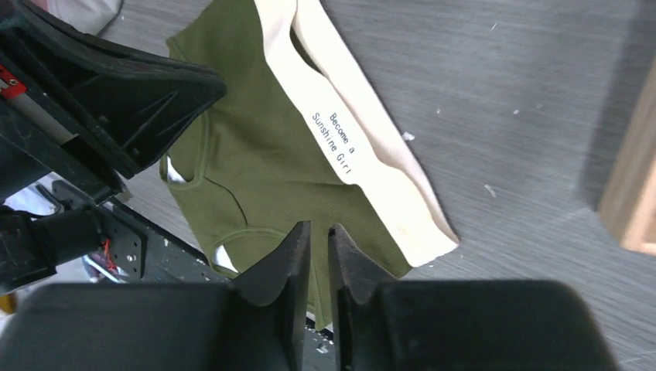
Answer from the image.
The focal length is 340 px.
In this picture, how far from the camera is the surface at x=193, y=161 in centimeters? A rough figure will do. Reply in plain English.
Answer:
I'd estimate 34 cm.
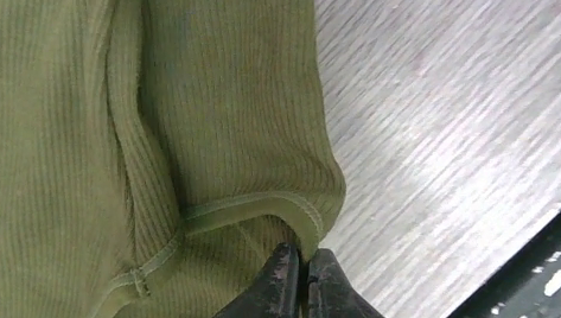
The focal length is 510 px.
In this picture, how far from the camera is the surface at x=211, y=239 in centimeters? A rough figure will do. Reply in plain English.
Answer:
I'd estimate 17 cm.
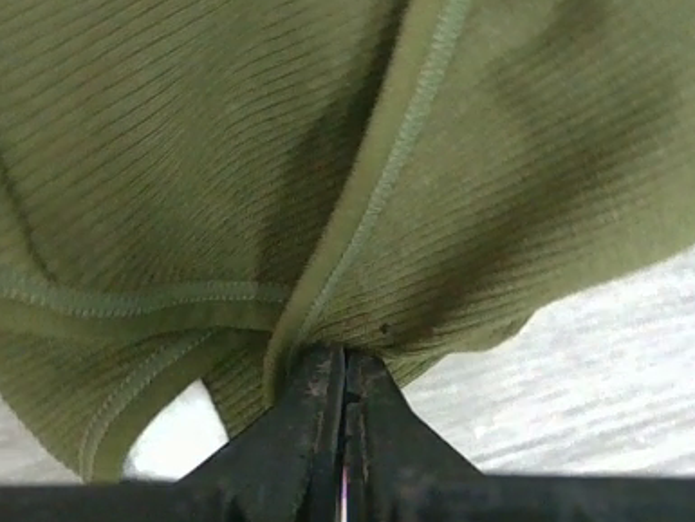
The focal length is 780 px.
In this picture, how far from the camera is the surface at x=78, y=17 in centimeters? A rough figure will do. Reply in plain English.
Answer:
I'd estimate 12 cm.
